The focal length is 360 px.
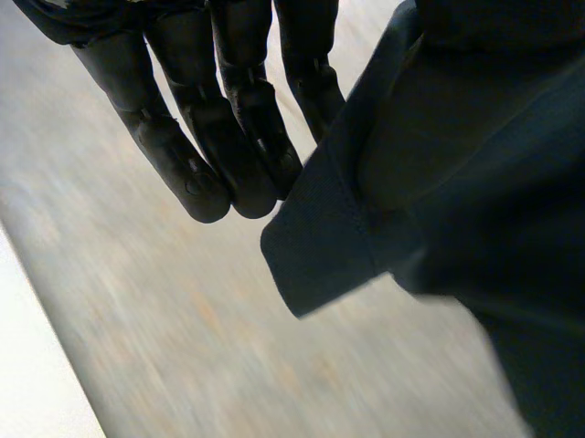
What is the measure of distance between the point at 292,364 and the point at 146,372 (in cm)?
23.4

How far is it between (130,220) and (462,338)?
574mm

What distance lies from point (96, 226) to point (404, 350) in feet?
1.829

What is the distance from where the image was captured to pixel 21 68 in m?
0.740

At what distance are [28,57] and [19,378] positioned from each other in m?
0.630

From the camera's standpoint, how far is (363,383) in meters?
0.516

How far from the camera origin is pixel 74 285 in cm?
61.9

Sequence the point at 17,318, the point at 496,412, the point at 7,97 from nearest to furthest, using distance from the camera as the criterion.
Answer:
the point at 496,412
the point at 17,318
the point at 7,97

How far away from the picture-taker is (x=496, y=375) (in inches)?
19.77

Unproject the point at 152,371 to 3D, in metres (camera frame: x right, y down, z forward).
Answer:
(-0.223, 0.237, 0.564)

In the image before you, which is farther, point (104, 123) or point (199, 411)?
point (104, 123)

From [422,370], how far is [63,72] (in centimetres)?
85.3

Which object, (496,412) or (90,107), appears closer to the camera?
(496,412)

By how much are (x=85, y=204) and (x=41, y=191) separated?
0.099 m

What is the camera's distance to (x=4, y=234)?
652 mm

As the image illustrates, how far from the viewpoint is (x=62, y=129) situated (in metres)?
0.688

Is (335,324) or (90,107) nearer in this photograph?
(335,324)

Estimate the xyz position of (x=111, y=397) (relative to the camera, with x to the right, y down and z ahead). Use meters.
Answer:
(-0.287, 0.278, 0.562)

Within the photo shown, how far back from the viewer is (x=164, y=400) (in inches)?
21.64

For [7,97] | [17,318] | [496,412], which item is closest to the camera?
[496,412]

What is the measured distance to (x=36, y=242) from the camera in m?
0.647

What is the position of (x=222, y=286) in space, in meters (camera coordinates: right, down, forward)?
(-0.115, 0.105, 0.581)

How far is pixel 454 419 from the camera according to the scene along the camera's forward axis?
1.610 ft
